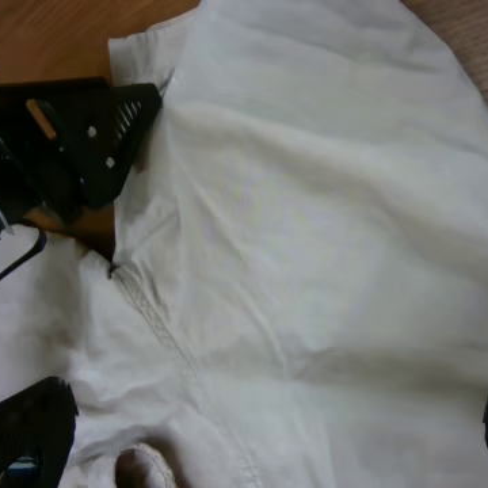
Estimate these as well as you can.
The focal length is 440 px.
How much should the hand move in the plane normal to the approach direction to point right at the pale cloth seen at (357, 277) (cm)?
right 4.1 and down 4.6
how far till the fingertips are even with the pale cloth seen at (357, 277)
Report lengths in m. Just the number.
0.138
